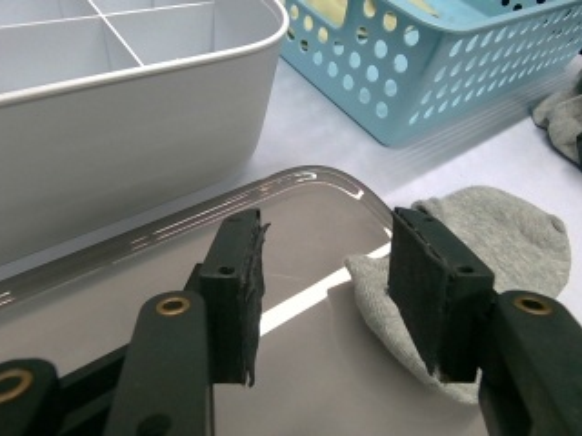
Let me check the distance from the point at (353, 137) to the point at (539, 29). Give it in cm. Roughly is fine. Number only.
14
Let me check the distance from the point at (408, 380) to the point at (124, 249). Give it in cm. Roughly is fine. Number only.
13
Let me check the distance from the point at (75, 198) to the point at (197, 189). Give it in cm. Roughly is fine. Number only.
6
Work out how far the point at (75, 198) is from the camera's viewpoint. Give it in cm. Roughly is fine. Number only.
15
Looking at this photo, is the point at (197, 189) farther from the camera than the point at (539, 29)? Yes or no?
No.
